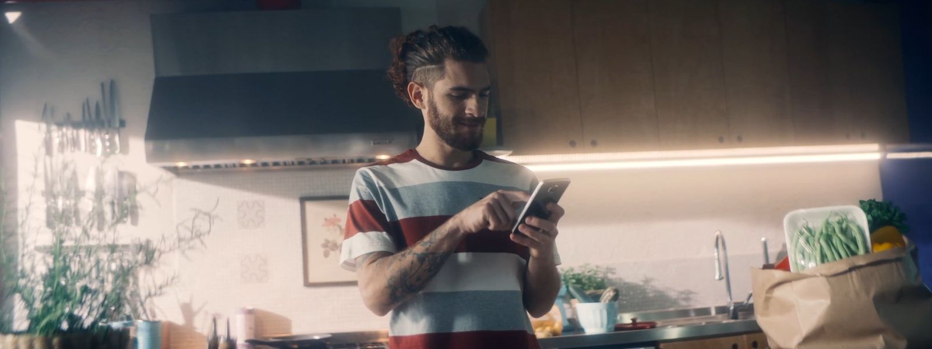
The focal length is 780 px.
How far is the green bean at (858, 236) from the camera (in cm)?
153.3
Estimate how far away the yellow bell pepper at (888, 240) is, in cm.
169.0
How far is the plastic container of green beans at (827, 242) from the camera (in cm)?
156.1
